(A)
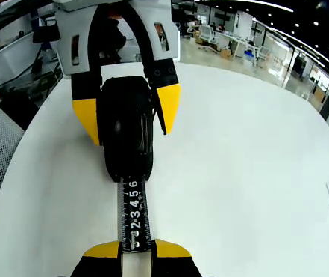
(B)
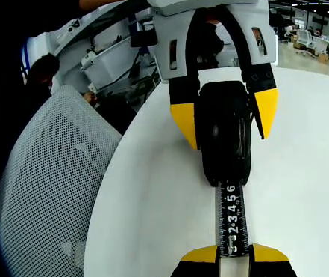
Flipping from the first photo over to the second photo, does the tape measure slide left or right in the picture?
Right.

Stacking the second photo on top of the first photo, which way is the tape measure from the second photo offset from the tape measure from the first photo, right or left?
Right.

